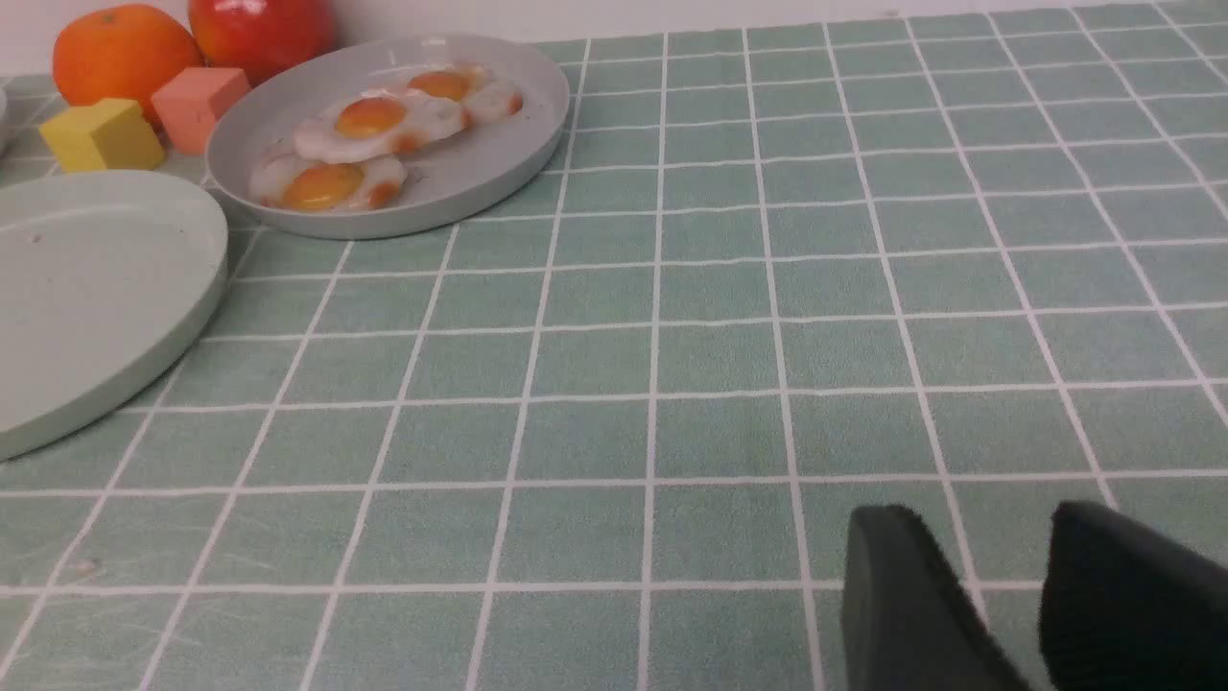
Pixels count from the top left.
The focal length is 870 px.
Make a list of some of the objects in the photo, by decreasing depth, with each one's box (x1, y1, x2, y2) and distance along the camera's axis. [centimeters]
- fried egg: [407, 63, 524, 125], 49.8 cm
- pink cube: [152, 67, 250, 155], 47.8 cm
- orange fruit: [52, 4, 203, 129], 47.6 cm
- fried egg: [292, 89, 472, 164], 46.4 cm
- yellow cube: [39, 98, 165, 173], 46.1 cm
- fried egg: [249, 142, 408, 212], 45.3 cm
- gray plate: [206, 35, 569, 239], 44.7 cm
- white plate: [0, 171, 227, 459], 41.1 cm

